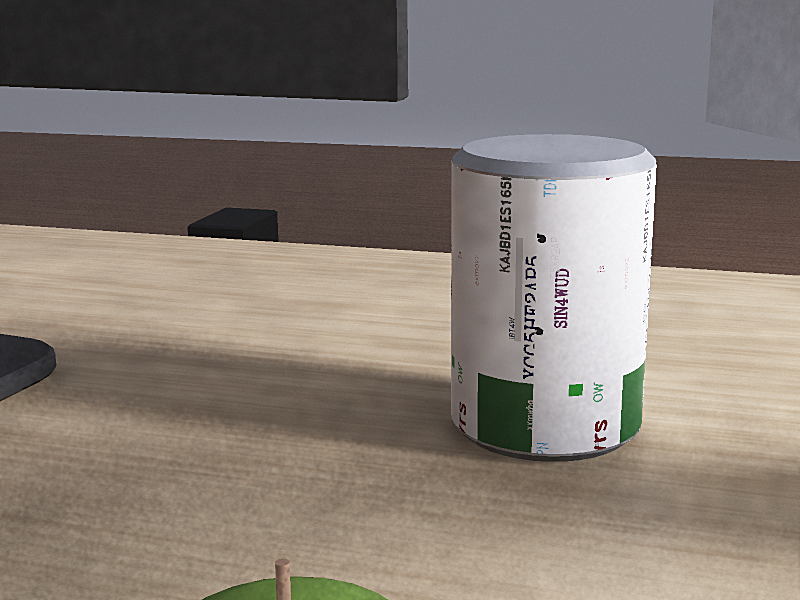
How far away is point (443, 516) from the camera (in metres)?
0.369

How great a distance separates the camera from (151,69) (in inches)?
13.88

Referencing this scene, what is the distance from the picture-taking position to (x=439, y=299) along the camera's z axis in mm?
607

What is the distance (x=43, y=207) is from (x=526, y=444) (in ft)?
11.885

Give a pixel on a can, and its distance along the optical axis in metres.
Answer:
[550,293], 0.386 metres

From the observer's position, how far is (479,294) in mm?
400

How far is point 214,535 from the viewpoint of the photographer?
359mm

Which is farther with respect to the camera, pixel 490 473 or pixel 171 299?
pixel 171 299

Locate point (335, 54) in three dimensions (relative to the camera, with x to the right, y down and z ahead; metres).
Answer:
(-0.019, -0.072, 0.327)

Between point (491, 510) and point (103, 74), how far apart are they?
0.626 feet

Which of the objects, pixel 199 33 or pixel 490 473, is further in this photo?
pixel 490 473

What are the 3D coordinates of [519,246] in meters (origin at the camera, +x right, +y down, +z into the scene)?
(0.041, -0.018, 0.384)

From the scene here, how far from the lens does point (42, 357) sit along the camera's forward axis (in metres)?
0.494

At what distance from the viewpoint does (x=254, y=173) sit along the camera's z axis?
4356 millimetres

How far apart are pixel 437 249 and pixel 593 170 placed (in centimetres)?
279.9

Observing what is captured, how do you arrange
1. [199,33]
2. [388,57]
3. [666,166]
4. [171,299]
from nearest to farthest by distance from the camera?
1. [388,57]
2. [199,33]
3. [171,299]
4. [666,166]

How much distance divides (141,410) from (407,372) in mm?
117

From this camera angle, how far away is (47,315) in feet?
1.925
